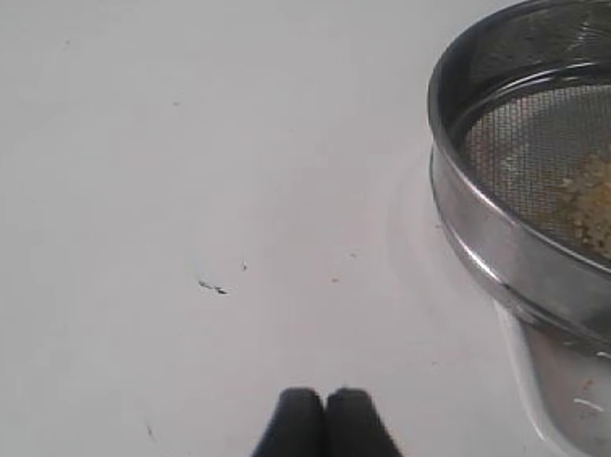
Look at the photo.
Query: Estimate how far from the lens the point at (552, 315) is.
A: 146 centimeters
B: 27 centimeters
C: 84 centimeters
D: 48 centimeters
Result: B: 27 centimeters
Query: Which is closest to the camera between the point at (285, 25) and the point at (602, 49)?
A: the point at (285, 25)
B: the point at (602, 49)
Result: B: the point at (602, 49)
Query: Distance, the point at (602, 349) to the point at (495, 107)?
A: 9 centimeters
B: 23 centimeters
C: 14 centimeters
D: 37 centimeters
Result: C: 14 centimeters
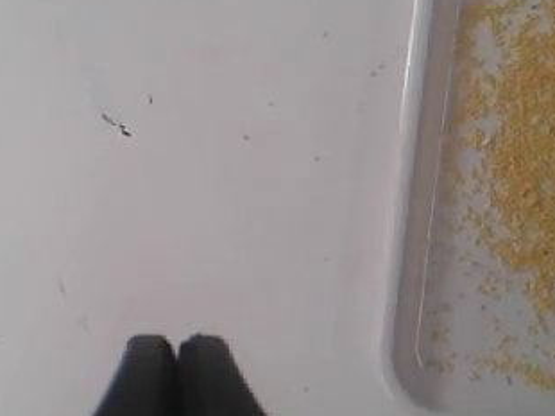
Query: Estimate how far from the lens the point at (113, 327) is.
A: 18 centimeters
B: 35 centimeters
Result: B: 35 centimeters
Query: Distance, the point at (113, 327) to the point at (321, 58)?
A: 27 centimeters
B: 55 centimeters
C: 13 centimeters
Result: C: 13 centimeters
